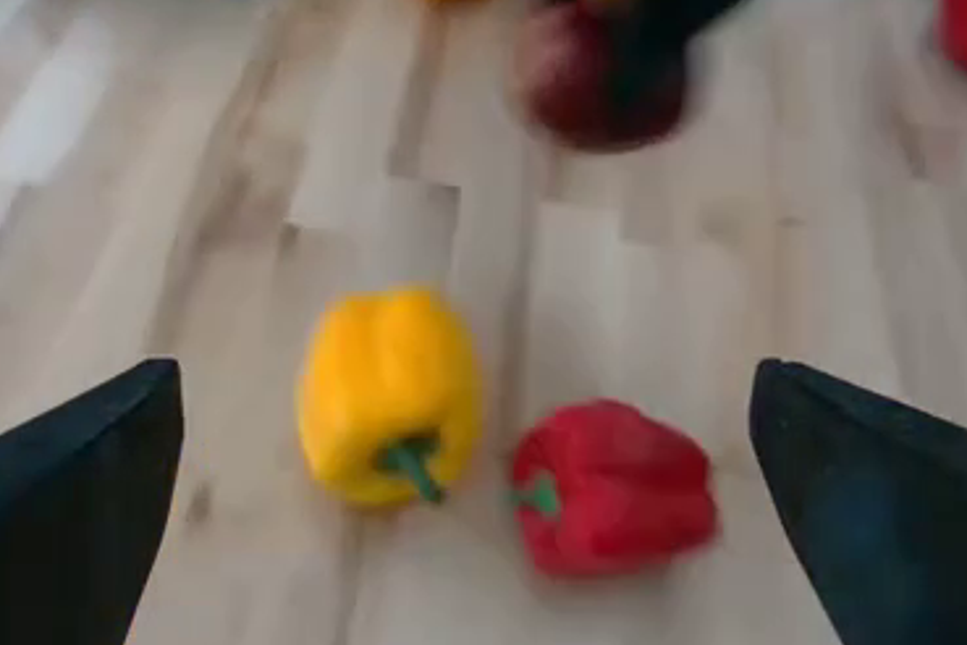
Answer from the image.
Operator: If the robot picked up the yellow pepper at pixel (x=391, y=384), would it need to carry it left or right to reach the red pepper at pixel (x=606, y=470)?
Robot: Right.
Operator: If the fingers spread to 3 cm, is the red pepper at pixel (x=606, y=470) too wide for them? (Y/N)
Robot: Y.
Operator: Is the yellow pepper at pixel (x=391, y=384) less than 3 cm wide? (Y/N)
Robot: N.
